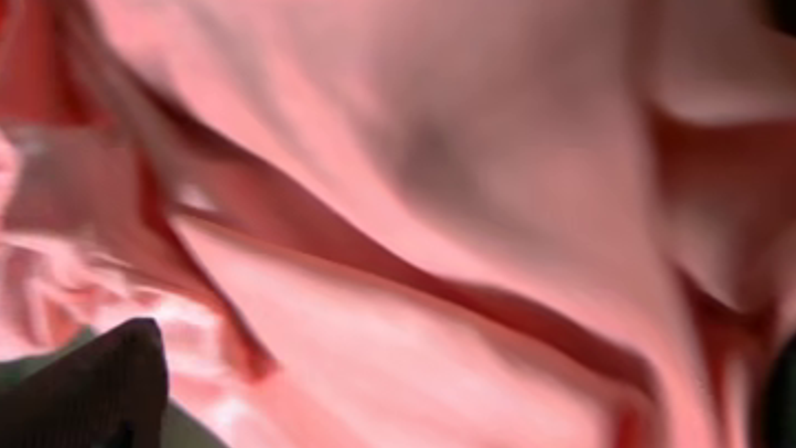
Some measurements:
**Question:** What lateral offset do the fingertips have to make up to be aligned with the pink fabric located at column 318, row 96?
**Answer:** Probably 1.1 inches left.

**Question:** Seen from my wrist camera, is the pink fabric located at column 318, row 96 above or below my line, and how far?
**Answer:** Should be 0.8 inches up.

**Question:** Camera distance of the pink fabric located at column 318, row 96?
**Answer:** Maybe 5.3 inches.

